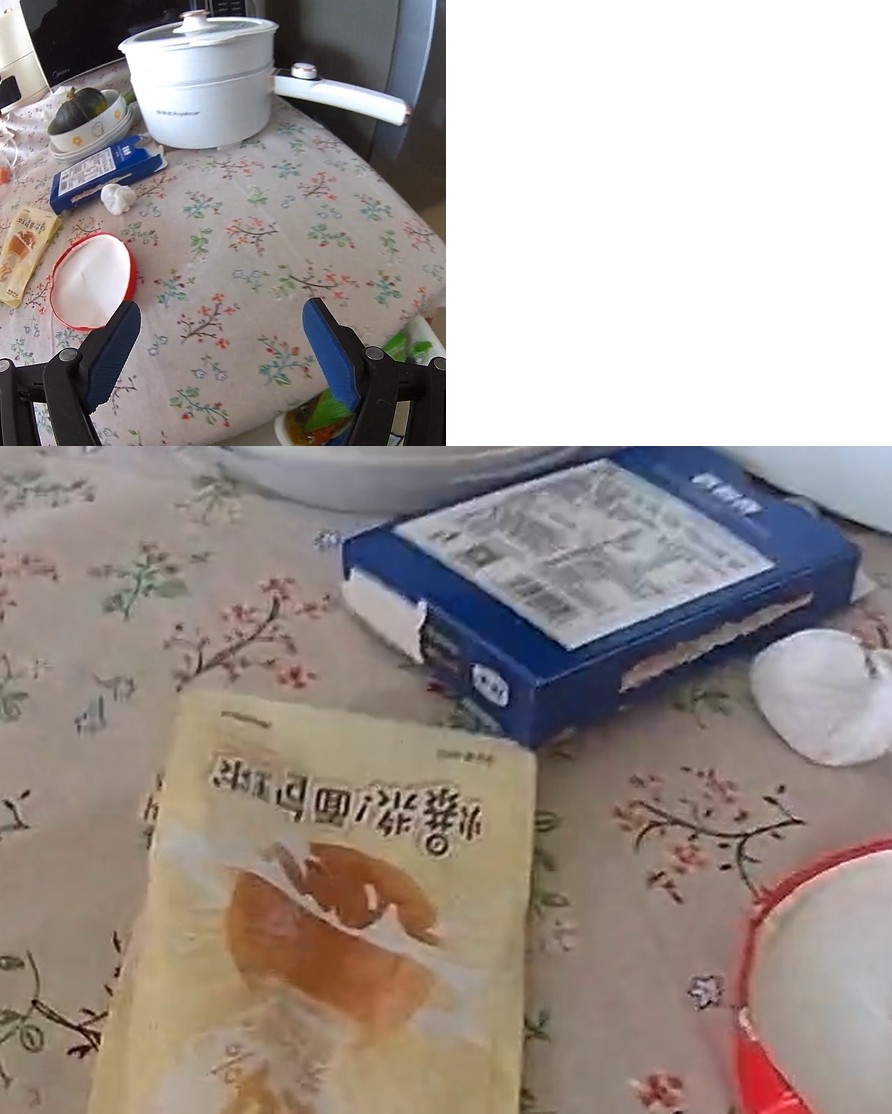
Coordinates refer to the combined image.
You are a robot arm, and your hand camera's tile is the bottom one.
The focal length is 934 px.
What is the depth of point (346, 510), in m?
0.30
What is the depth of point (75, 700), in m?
0.26
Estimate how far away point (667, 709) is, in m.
0.27
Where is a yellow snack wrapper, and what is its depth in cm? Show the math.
Position in the image: (322, 1013)
Opposite edges: (114, 995), (522, 1039)
Apparent size = √((522 - 114)² + (1039 - 995)²) = 410 px
Real size ≈ 9.2 cm
Distance from the camera = focal length × real size / apparent size = 934 × 9.2 / 410 = 21.0 cm
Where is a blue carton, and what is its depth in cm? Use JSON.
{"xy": [604, 603], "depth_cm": 24.2}
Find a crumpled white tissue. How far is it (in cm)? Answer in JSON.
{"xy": [834, 694], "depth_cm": 24.0}
